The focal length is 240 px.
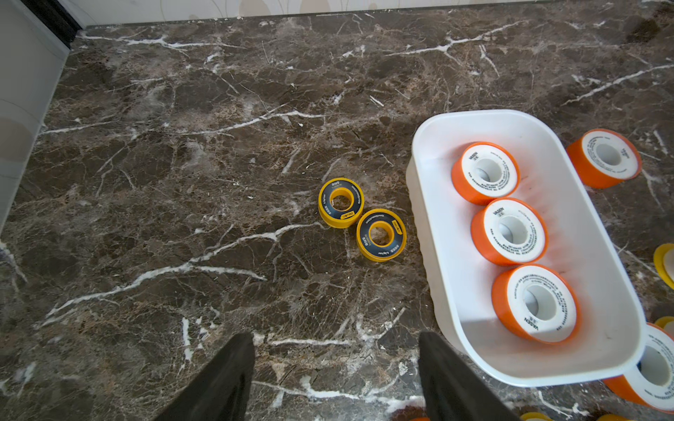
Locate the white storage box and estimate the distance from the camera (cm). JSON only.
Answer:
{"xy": [449, 219], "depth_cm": 28.9}

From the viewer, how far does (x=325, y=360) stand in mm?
238

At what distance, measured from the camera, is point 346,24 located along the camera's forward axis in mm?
412

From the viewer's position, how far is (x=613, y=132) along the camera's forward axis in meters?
0.312

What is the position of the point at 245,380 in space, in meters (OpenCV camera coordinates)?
(-0.033, 0.060, 0.089)

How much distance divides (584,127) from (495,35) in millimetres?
202

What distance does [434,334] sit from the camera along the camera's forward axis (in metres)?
0.090

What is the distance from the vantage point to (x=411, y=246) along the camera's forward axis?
0.918ft

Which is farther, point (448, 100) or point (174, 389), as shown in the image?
point (448, 100)

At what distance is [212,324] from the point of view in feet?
0.813

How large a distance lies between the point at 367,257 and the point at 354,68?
283mm

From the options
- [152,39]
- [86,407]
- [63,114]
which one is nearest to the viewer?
[86,407]

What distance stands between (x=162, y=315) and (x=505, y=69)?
57.4cm

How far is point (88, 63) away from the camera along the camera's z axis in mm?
370

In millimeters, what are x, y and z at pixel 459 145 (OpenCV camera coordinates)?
(163, -78, 307)

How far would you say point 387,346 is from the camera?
0.799 ft

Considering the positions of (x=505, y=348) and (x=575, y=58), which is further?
(x=575, y=58)

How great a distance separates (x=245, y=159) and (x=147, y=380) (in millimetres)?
244
